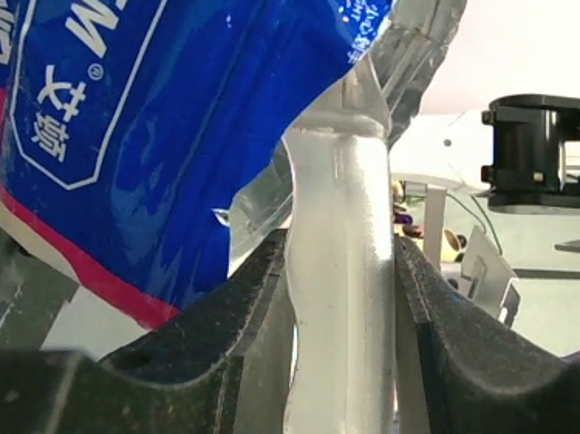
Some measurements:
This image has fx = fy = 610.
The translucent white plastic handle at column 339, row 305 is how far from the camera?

12.3 centimeters, roughly.

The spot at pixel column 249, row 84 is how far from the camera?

11.6 centimeters, roughly.

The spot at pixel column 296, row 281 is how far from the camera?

12.5 centimeters, roughly.

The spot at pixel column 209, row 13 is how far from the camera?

11.2 centimeters, roughly.

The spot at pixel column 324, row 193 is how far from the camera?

12.7 centimeters, roughly.

